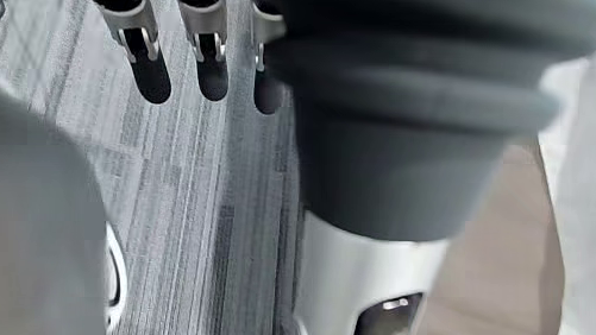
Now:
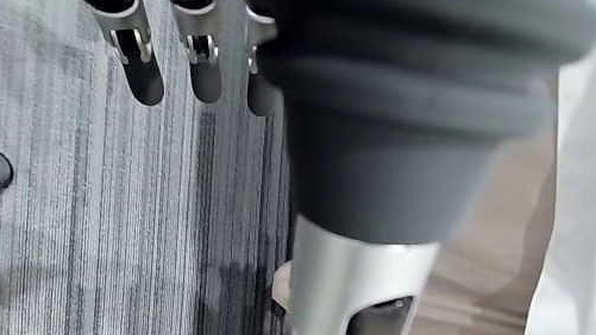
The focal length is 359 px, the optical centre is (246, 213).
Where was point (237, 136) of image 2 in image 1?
[255, 225]
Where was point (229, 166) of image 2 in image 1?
[245, 254]
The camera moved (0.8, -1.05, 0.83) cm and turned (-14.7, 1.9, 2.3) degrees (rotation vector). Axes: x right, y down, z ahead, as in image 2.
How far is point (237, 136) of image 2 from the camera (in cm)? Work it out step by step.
In image 1: (255, 225)
Lens distortion: small
With the camera's turn undone = (255, 225) rotated by (14.7, -1.9, -2.3) degrees = (242, 131)
Shift in x = 242 − 237 = 5 px, too small to triangulate
Depth ≈ 70.0 cm
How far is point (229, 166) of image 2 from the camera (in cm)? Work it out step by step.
In image 1: (245, 254)
Lens distortion: small
With the camera's turn undone = (245, 254) rotated by (14.7, -1.9, -2.3) degrees = (233, 162)
Shift in x = 233 − 229 = 4 px, too small to triangulate
Depth ≈ 69.8 cm
